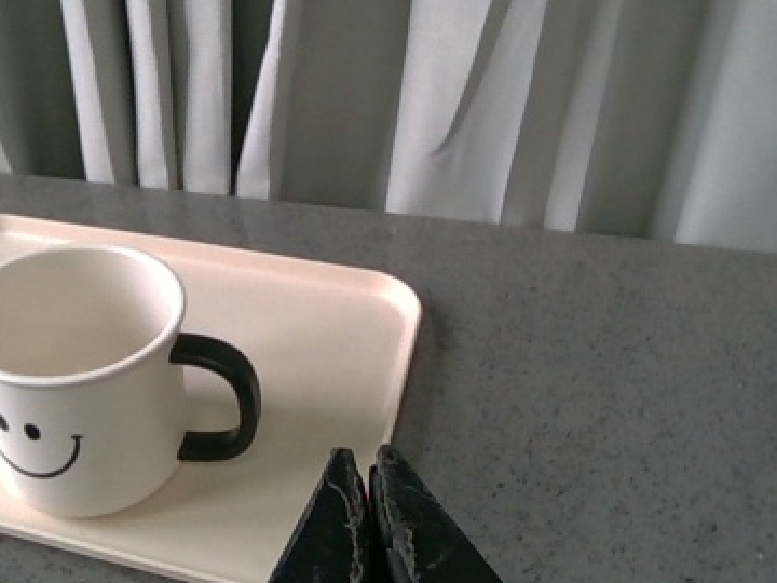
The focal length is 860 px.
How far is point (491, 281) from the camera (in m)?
0.52
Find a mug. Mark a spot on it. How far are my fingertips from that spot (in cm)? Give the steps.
Where the fingertips would meet: pixel (363, 473), depth ≈ 10.0 cm
Mug: pixel (67, 335), depth ≈ 40.4 cm
Forward = object depth - fingertip depth = 40.4 - 10.0 = 30.4 cm
Right of the fingertips ≈ -11.5 cm
Down from the fingertips ≈ 0.4 cm
Straight-line distance = sqrt(forward^2 + right^2 + down^2) = sqrt(30.4^2 + (-11.5)^2 + 0.4^2) = 32.5 cm
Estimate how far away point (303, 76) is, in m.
0.55
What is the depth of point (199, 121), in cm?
57.7
